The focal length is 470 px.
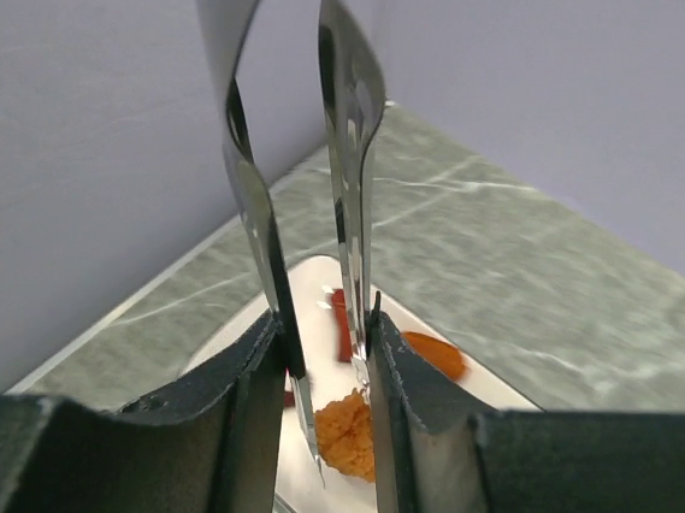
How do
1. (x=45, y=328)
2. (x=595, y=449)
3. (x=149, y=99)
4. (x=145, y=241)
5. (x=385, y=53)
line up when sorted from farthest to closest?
(x=385, y=53), (x=145, y=241), (x=45, y=328), (x=149, y=99), (x=595, y=449)

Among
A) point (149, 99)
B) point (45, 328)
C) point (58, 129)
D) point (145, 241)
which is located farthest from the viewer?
point (145, 241)

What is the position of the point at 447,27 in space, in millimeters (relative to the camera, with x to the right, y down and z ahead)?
(100, -218, 446)

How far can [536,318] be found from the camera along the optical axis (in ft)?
1.283

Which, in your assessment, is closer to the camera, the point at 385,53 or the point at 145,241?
the point at 145,241

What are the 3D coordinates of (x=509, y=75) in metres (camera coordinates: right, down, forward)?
(0.155, -0.168, 0.434)

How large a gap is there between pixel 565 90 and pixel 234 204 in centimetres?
31.5

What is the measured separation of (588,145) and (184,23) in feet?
1.145

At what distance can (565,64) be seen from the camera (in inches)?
15.61

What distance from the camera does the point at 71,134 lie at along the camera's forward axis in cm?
28.4

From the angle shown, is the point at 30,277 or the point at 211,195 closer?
the point at 30,277

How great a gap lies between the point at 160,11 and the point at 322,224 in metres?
0.206

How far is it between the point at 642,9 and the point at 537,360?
272mm

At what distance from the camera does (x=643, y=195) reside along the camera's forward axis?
41.6cm

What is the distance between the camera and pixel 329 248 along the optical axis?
0.413m

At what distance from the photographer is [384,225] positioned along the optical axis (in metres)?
0.434

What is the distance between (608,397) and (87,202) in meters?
0.407

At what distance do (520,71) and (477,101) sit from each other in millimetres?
55

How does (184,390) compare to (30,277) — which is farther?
(30,277)

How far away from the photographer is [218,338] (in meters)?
0.328

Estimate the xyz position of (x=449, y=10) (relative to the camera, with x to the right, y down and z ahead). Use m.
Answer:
(0.100, -0.228, 0.436)

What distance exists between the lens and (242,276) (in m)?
0.391

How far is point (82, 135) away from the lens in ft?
0.951
